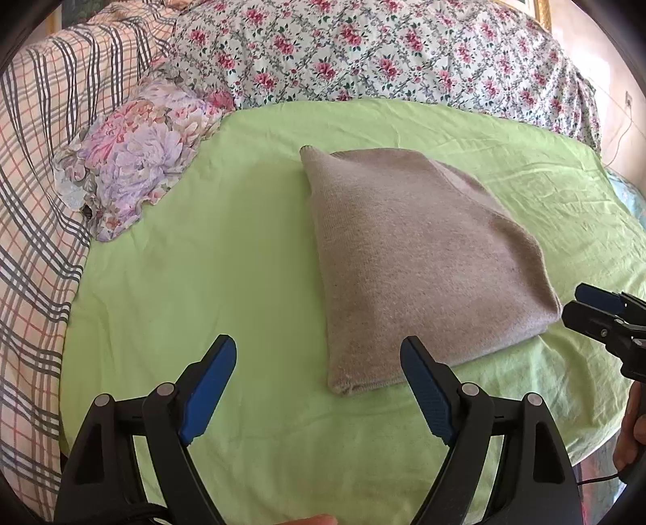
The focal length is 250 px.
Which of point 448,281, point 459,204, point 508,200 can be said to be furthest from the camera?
point 508,200

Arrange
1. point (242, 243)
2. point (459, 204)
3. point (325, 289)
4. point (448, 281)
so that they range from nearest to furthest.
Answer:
point (448, 281)
point (325, 289)
point (459, 204)
point (242, 243)

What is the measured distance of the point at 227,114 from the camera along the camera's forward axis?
1.645 ft

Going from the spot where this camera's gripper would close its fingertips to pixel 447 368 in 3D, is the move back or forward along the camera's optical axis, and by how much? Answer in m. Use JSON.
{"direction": "back", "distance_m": 0.046}

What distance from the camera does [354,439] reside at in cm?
15.0

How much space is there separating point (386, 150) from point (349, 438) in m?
0.358

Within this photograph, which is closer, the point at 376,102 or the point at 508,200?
the point at 508,200

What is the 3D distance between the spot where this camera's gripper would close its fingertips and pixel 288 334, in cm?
8.4

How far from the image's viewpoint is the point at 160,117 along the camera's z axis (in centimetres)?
38.1

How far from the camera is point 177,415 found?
6.1 cm

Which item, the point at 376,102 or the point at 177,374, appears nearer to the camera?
the point at 177,374

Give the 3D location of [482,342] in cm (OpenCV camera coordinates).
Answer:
(12.6, 5.5, 15.7)

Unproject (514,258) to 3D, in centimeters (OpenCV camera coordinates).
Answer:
(19.8, -1.3, 19.5)

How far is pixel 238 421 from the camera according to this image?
16.2 centimetres

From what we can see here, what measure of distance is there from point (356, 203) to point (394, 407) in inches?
6.89

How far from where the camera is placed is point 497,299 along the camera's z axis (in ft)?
0.573

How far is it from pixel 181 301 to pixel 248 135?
386 millimetres

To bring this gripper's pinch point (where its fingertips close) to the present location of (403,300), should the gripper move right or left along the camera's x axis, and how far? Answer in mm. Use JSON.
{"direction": "right", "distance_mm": 60}

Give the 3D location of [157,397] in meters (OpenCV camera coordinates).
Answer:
(-0.056, 0.043, 0.065)

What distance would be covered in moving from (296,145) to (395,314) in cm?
38.0

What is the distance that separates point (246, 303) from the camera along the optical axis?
23.1cm

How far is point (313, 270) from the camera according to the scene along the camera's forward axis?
25.1 centimetres

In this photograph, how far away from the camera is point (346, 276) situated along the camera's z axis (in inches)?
7.49

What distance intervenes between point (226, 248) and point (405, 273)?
20.4 cm

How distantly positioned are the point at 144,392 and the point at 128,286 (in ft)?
0.494

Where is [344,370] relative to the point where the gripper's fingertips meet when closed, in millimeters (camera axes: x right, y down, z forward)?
(18, 32, 29)

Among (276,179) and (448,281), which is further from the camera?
(276,179)
